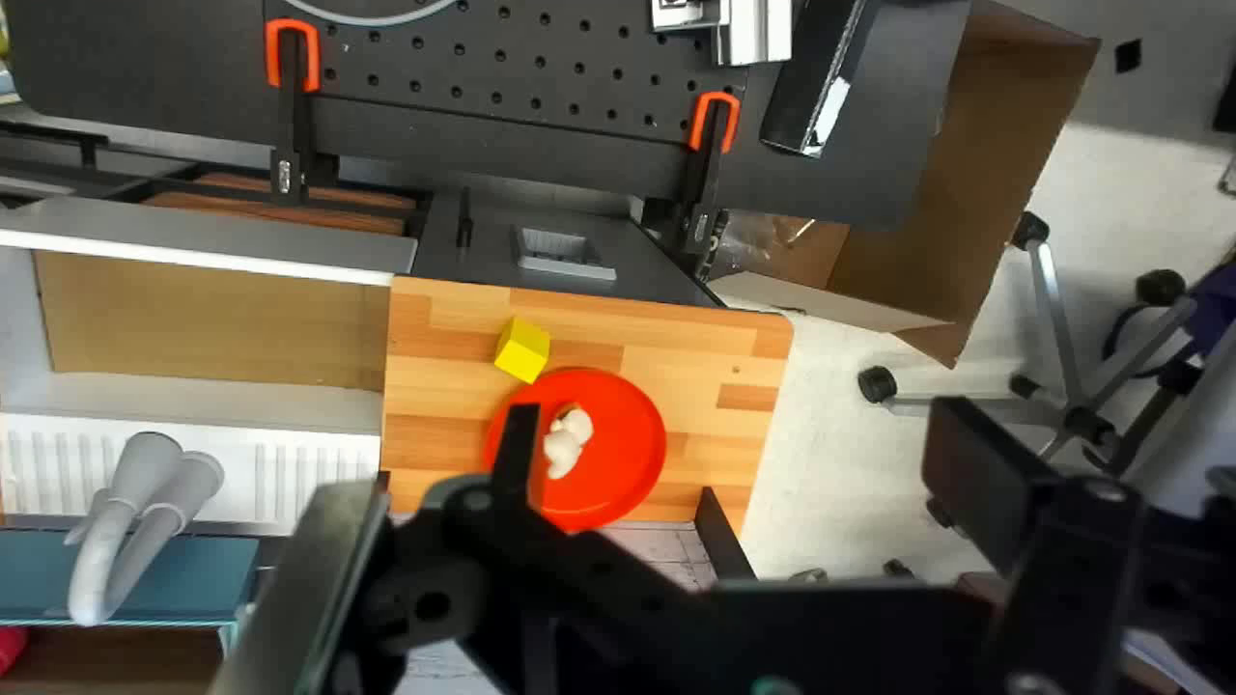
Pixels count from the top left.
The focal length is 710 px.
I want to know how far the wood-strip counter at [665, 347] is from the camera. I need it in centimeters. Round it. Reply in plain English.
The wood-strip counter at [665, 347] has a depth from the camera of 70cm.
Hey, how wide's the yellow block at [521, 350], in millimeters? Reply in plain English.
The yellow block at [521, 350] is roughly 48mm across.
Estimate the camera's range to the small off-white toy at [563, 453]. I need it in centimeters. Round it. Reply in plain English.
The depth of the small off-white toy at [563, 453] is 68cm.
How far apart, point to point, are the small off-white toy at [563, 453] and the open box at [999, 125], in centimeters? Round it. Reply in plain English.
The 3D distance between the small off-white toy at [563, 453] and the open box at [999, 125] comes to 78cm.
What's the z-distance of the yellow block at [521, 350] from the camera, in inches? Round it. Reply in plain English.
Relative to the camera, the yellow block at [521, 350] sits at a depth of 25in.
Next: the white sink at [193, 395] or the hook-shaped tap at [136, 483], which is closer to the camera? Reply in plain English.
Of the white sink at [193, 395] and the hook-shaped tap at [136, 483], the camera is closer to the hook-shaped tap.
